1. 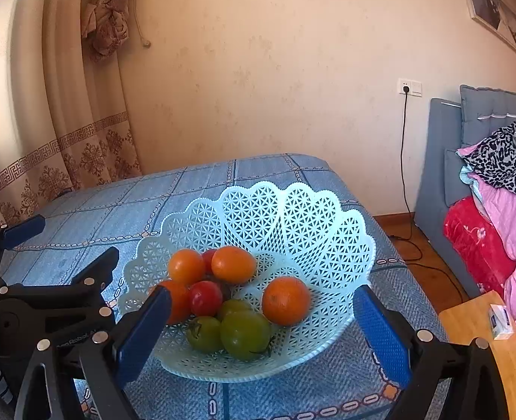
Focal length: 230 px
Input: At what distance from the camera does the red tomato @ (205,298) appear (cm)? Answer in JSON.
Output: {"result_cm": 15.8}
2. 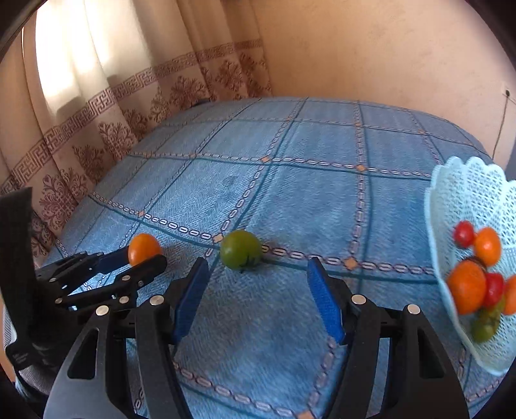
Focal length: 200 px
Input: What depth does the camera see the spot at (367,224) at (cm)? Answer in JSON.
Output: {"result_cm": 16.7}
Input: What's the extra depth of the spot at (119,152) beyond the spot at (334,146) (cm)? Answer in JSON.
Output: {"result_cm": 14.4}
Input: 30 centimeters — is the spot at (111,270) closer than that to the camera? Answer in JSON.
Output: {"result": true}
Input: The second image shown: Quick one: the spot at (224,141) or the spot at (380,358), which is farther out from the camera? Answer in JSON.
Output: {"result": "spot at (224,141)"}
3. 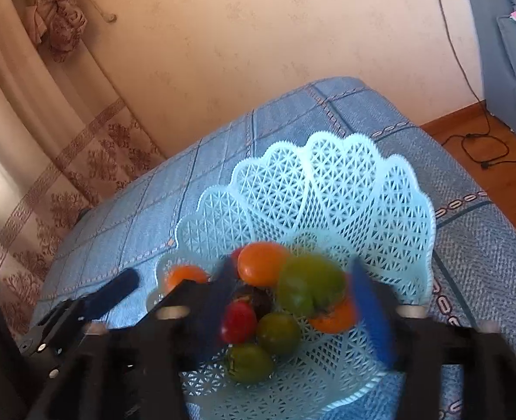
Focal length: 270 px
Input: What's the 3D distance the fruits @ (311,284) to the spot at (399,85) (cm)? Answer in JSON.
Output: {"result_cm": 124.9}
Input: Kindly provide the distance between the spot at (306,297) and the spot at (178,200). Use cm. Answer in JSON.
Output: {"result_cm": 30.9}
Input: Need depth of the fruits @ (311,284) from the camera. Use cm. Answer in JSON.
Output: {"result_cm": 13.4}
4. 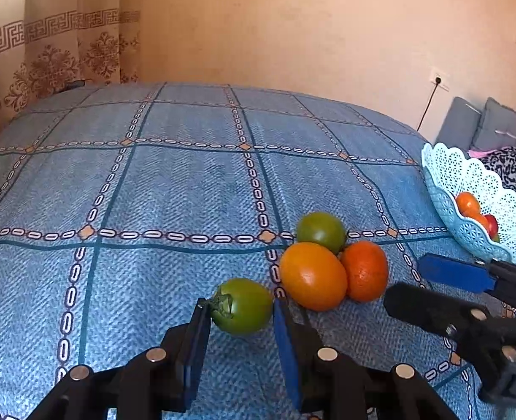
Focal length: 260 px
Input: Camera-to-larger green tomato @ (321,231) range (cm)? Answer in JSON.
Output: {"result_cm": 16.5}
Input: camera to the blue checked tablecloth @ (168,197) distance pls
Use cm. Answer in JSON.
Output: {"result_cm": 19.4}
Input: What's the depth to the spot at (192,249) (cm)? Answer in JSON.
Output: {"result_cm": 16.4}
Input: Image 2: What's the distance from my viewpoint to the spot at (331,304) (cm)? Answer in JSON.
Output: {"result_cm": 7.7}
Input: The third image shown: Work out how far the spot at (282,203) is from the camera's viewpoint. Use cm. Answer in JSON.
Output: {"result_cm": 24.3}
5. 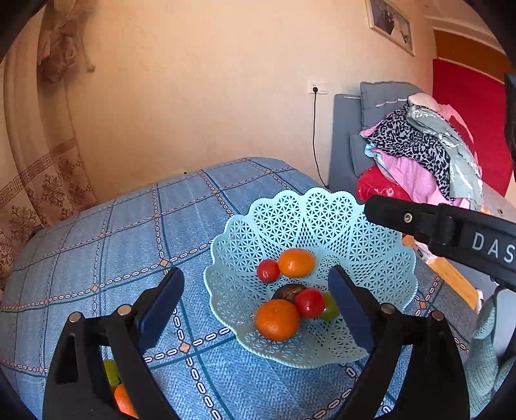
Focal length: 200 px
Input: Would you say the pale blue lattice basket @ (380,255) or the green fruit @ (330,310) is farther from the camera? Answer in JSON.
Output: {"result": "pale blue lattice basket"}
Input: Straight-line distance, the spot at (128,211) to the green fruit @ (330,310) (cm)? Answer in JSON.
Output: {"result_cm": 41.5}
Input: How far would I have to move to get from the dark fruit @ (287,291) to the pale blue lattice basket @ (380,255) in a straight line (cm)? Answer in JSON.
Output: {"result_cm": 12.0}
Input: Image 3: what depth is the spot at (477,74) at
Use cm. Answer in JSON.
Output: {"result_cm": 91.0}
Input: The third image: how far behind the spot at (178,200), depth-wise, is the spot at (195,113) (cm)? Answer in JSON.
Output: {"result_cm": 74.3}
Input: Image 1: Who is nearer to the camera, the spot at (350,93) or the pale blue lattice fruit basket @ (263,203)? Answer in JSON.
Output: {"result": "pale blue lattice fruit basket @ (263,203)"}
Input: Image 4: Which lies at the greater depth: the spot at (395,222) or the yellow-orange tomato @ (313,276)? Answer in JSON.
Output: {"result": "spot at (395,222)"}
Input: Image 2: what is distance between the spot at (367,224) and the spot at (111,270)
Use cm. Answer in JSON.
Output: {"result_cm": 25.5}
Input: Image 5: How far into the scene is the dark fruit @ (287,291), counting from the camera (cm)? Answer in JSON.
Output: {"result_cm": 18.7}
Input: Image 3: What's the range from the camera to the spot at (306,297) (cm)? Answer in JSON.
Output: {"result_cm": 13.4}
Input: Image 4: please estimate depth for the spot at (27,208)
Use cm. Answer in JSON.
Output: {"result_cm": 15.0}
